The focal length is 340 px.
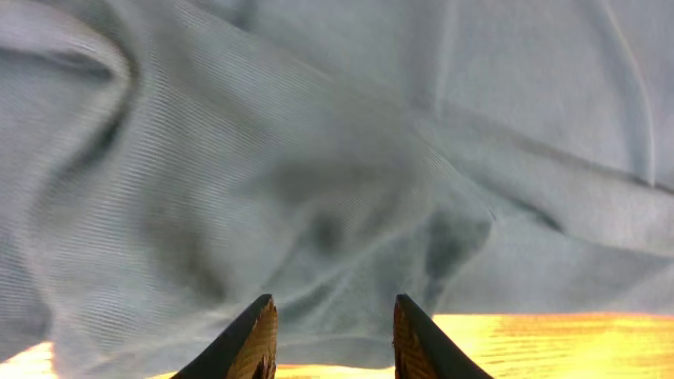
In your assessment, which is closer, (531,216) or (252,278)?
(252,278)

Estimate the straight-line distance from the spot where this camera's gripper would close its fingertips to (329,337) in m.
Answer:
0.104

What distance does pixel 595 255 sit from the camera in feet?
0.922

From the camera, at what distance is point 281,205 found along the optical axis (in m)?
0.165

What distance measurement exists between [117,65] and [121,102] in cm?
1.4

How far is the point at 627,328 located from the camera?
326mm

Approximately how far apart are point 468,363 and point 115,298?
13.9 centimetres

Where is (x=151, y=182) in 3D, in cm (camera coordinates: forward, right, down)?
(14.1, -7.8, -0.3)

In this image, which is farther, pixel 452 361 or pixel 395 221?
pixel 395 221

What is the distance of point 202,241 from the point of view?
153 mm

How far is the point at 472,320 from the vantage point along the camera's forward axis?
9.25 inches

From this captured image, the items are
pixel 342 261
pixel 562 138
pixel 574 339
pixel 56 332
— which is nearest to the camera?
pixel 56 332

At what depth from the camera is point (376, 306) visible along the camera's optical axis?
0.646 feet

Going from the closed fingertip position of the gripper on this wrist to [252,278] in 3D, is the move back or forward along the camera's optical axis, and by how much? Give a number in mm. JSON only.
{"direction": "forward", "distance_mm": 70}

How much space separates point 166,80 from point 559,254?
28.6cm

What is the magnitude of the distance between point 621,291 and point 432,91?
0.281 m

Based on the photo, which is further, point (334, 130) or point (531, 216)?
point (531, 216)

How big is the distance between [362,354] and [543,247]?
0.157 meters

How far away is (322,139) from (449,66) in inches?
3.34

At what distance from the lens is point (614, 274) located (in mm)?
299

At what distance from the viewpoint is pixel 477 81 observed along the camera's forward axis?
199mm

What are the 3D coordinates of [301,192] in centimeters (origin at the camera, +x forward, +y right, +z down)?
(16.8, -1.8, 0.1)

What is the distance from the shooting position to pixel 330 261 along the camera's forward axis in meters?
0.180

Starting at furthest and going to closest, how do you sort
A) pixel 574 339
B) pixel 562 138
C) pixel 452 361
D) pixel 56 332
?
pixel 574 339 > pixel 562 138 > pixel 56 332 > pixel 452 361

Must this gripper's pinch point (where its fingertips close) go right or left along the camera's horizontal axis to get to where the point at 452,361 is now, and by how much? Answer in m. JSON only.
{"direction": "right", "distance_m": 0.021}

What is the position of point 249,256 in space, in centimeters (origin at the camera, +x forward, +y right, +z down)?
(16.3, -4.2, 3.1)

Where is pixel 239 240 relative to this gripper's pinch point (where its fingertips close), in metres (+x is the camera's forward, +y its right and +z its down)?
(0.065, -0.045, -0.010)
